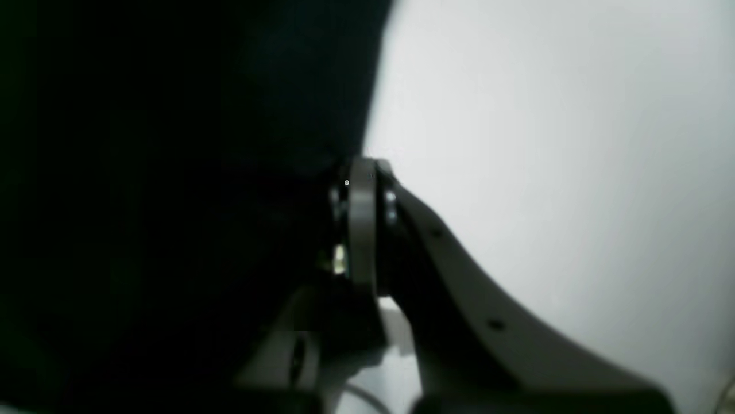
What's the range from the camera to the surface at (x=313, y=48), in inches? Roughly 4.8 inches.
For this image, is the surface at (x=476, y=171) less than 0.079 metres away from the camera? No
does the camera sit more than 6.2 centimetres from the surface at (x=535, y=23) Yes
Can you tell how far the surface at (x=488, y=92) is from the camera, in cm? Roughly 15.2 centimetres.
